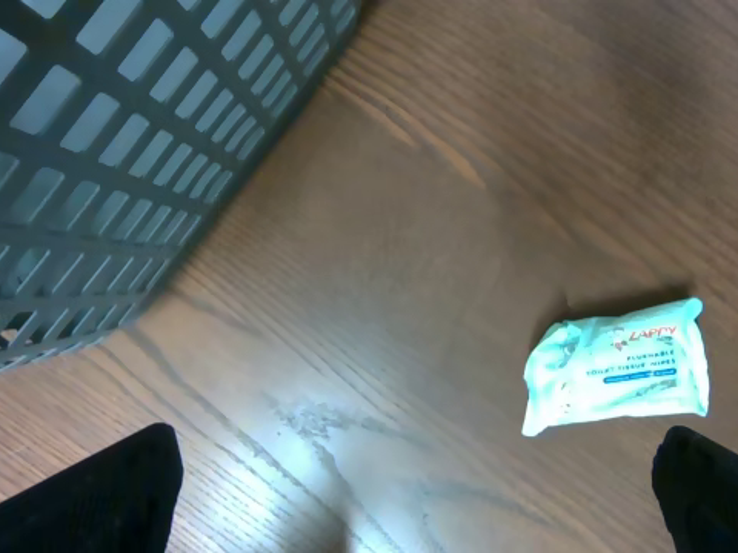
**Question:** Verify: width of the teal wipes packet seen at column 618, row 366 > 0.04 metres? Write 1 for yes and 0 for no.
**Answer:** 1

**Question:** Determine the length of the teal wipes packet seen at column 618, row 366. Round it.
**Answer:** 0.12 metres.

